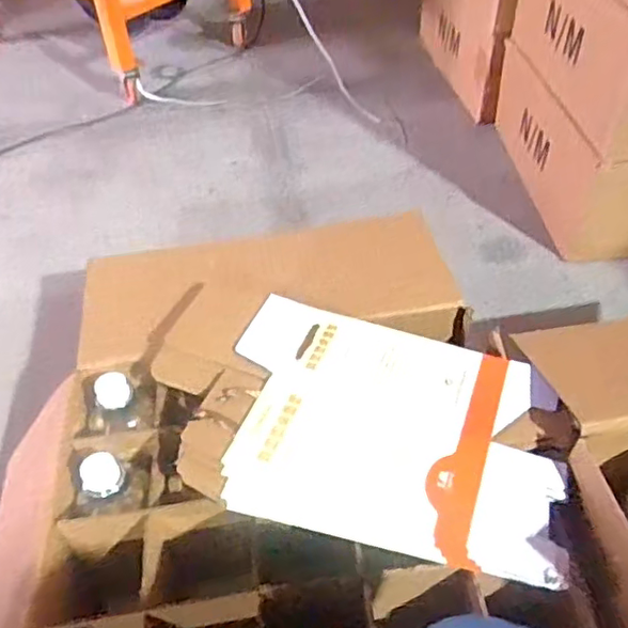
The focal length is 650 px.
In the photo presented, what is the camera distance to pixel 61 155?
178.4 centimetres

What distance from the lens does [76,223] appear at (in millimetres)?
1577

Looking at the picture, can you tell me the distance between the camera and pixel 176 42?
7.033 ft

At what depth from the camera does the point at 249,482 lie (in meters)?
0.773

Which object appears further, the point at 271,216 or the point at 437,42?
the point at 437,42

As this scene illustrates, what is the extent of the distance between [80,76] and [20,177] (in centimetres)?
56.9

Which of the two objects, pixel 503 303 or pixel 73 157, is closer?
pixel 503 303

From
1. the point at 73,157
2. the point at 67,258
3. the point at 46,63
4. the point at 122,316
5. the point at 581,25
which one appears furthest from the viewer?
the point at 46,63

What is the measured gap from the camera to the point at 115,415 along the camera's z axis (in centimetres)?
93.7

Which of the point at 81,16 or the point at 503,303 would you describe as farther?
the point at 81,16

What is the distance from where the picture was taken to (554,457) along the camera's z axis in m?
0.790

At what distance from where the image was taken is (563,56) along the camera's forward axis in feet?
4.573

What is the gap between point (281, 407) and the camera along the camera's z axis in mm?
841

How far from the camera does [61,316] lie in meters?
1.370

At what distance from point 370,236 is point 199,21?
58.01 inches

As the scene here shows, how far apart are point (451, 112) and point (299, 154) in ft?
1.603

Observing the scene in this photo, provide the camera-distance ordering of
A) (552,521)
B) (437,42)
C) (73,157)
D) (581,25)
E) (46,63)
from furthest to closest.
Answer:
1. (46,63)
2. (437,42)
3. (73,157)
4. (581,25)
5. (552,521)

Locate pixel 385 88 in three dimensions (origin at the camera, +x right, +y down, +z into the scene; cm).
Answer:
(19.7, -62.8, 181.3)

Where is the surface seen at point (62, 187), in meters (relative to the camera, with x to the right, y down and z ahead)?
(-0.652, -0.328, 1.692)

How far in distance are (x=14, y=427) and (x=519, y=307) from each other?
1.051 metres

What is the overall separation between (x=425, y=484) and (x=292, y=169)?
1144mm

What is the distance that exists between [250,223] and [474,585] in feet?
3.439

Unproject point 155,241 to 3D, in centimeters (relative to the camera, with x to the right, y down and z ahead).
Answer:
(-37.0, -16.8, 152.1)
